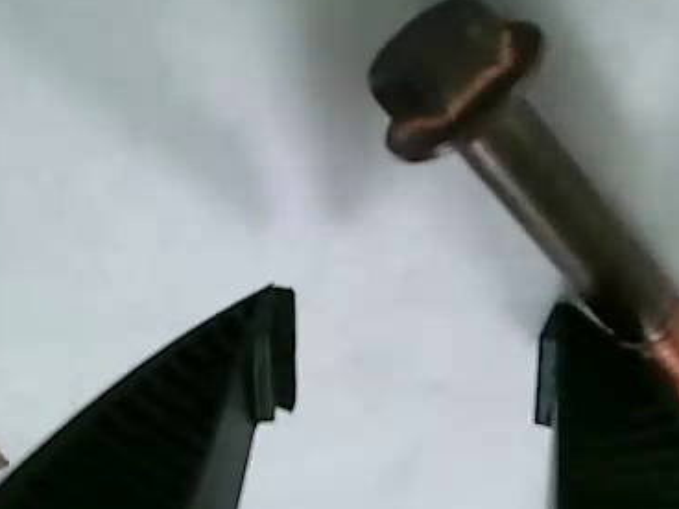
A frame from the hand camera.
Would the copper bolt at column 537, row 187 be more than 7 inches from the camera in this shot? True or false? false
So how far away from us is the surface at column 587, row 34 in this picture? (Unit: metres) 0.096 metres
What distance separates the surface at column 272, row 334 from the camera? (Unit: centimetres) 12.6 centimetres
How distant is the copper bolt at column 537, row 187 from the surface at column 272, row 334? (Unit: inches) 1.8 inches
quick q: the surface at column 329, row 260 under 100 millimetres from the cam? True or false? false
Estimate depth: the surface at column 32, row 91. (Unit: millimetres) 136 millimetres
